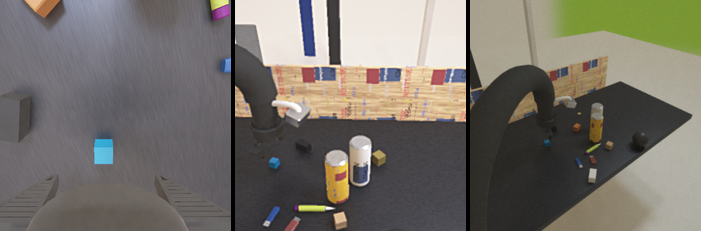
> Find the distance between point <155, 45> and the camera. Report lengths in centimeters.
approx. 17.9 cm
> Find the distance between the cube at <103, 151> and the camera. Report lengths in centimeters.
approx. 19.0 cm
> Find the distance between point <145, 9> and the camera. Report lengths in centimeters.
approx. 16.9 cm
